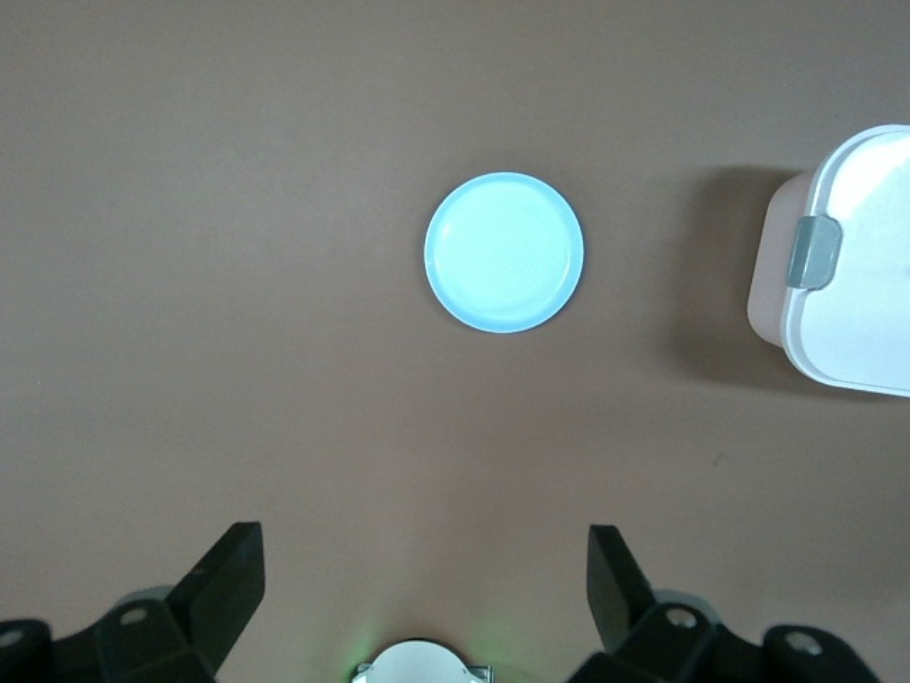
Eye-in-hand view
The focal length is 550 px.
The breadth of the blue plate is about 18.3 cm.
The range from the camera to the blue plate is 65.5 cm.
